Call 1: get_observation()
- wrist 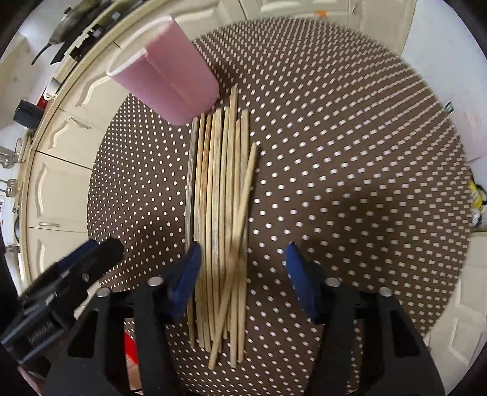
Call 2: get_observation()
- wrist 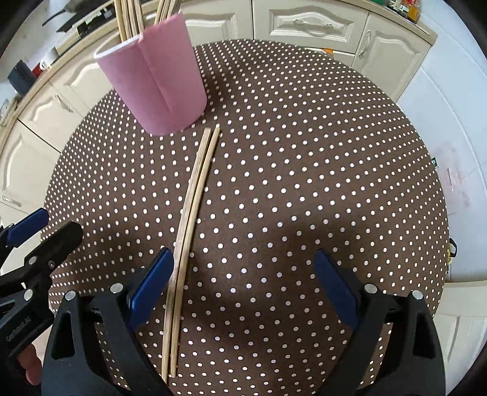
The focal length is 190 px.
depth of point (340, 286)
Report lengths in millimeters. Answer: 74 millimetres
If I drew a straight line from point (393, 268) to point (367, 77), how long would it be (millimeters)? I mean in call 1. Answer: 135 millimetres
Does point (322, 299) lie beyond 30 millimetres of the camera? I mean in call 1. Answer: yes
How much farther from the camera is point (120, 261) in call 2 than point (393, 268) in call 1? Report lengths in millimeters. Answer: 44 millimetres
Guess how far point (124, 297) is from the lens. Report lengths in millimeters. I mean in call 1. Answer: 67 millimetres
